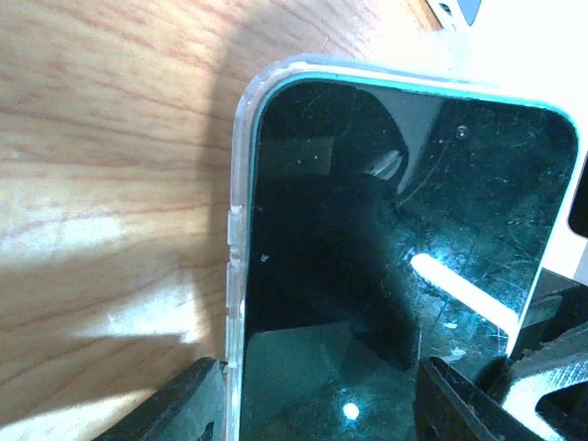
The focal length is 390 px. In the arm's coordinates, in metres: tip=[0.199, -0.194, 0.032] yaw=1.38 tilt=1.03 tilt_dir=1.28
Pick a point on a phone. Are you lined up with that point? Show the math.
Phone: pixel (398, 197)
Spot straight below the gripper: (316, 379)
Offset right in the picture ≈ 0.024 m
Offset up in the picture ≈ 0.041 m
Picture right, in the arm's axes = (cos(yaw), sin(yaw)) = (cos(1.38), sin(1.38)) = (0.190, 0.982)
Picture up, in the arm's axes = (-sin(yaw), cos(yaw)) = (-0.982, 0.190)
Move = offset right * picture right + offset up * picture up = 0.024 * (0.190, 0.982) + 0.041 * (-0.982, 0.190) = (-0.036, 0.031) m
Goal = tip + move = (0.199, -0.194) + (-0.036, 0.031) = (0.163, -0.163) m
Distance to move = sqrt((-0.036)^2 + 0.031^2) = 0.048 m
Lined up (within 0.02 m)? 0.048 >= 0.02, so no
